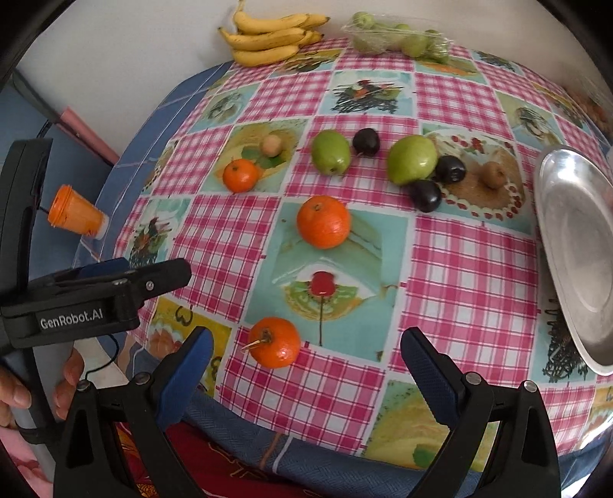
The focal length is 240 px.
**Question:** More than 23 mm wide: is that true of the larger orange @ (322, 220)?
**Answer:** yes

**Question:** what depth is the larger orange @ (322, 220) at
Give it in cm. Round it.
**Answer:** around 16 cm

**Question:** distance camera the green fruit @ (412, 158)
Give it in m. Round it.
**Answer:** around 0.15 m

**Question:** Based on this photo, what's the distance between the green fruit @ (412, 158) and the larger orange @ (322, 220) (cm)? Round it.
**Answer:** around 9 cm

